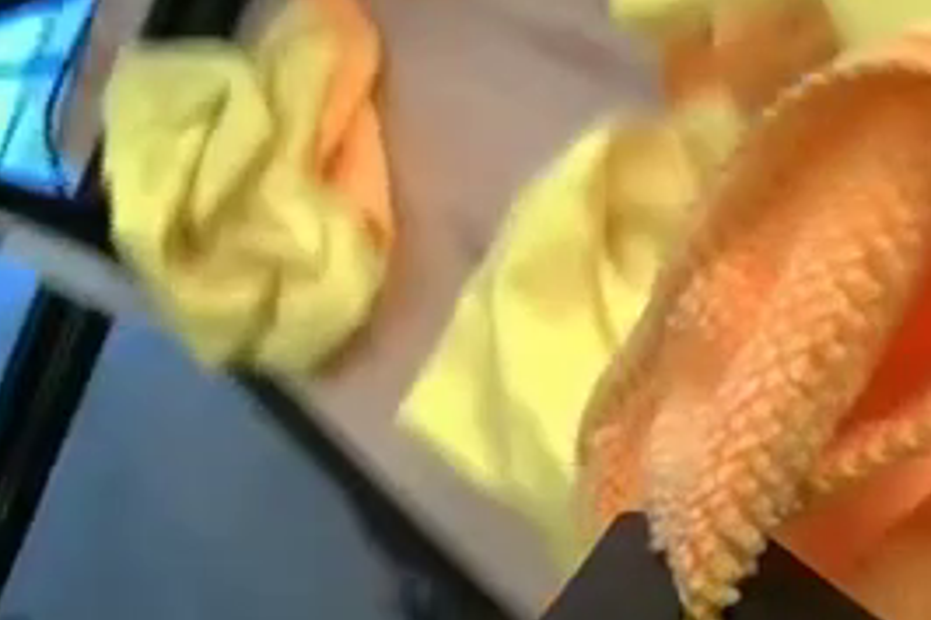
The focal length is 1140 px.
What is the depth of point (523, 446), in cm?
43.1
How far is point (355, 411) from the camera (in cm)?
57.7
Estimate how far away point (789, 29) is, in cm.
40.9
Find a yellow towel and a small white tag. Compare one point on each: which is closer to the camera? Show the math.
Yellow towel: pixel (243, 127), depth: about 56.5 cm
Small white tag: pixel (82, 274), depth: about 65.7 cm
Comparison: 56.5 < 65.7
Closer: yellow towel
